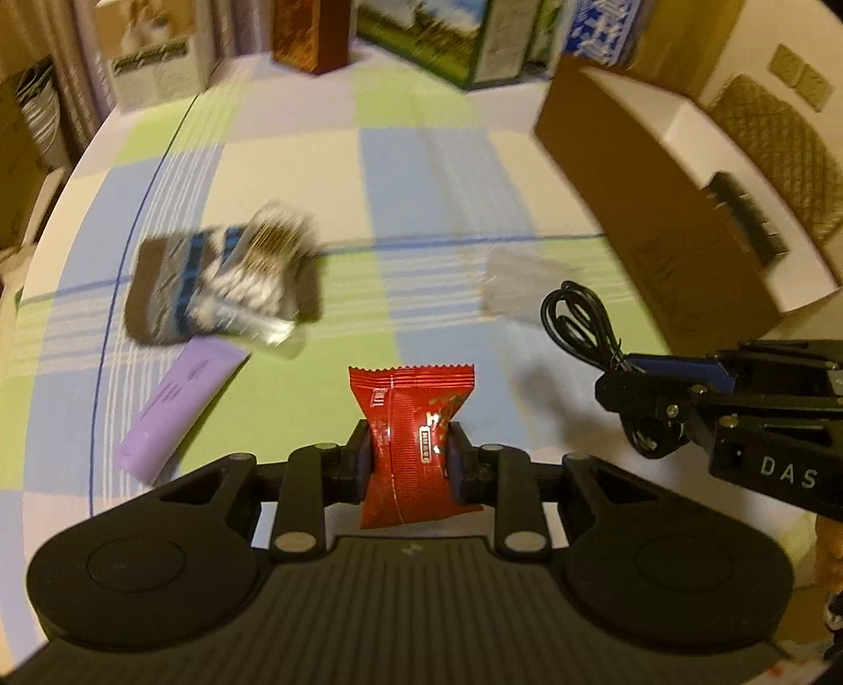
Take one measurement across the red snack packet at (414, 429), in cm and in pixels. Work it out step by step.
Real size ≈ 5.9 cm
Endpoints: (411, 366), (419, 522)
Size in pixels = √((419 - 411)² + (522 - 366)²) = 156 px
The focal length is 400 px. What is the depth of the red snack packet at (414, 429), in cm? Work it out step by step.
Depth = focal length · real size / size in pixels = 400 · 5.9 / 156 = 15.1 cm
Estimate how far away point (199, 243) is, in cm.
25.2
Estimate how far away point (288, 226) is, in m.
0.244
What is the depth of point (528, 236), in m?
0.325
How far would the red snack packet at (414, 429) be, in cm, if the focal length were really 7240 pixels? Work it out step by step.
Depth = focal length · real size / size in pixels = 7240 · 5.9 / 156 = 273.8 cm
